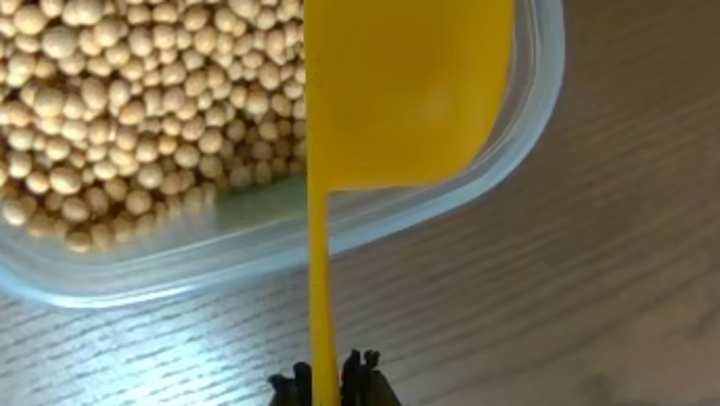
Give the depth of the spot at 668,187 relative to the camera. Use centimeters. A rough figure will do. around 28 cm
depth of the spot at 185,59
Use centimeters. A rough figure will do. around 18 cm
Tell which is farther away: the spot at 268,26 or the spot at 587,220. the spot at 587,220
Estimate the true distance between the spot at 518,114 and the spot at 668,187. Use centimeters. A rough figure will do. around 14 cm
